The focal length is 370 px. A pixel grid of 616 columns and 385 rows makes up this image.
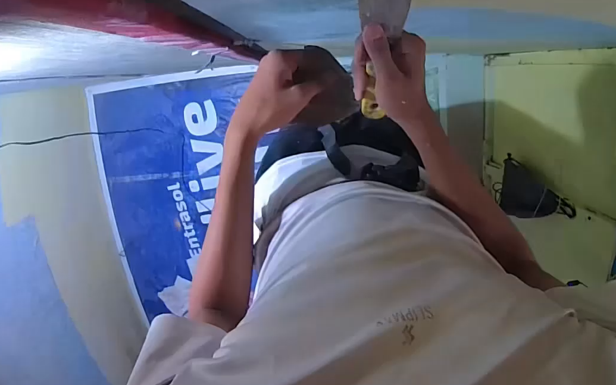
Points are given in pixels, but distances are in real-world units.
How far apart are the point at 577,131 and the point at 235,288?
1339mm

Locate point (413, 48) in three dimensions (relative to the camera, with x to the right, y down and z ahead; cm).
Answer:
(10.2, -14.1, 32.9)

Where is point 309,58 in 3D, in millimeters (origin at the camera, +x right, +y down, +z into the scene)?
(-1, -158, 414)

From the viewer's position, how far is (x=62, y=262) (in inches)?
62.81

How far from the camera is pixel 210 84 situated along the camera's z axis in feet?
6.344

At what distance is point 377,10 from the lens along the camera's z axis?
0.979 ft

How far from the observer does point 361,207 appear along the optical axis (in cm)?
37.8

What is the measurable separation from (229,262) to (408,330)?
262 millimetres

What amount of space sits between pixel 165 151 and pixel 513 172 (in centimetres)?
198.5

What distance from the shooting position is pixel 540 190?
56.82 inches

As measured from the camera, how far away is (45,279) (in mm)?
1612

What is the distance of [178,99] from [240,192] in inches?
71.27

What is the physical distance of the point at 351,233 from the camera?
1.100 feet

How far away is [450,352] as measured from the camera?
0.194 meters

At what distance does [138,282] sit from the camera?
8.227 feet

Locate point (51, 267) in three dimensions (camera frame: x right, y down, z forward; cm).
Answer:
(-139.3, 45.1, 159.1)
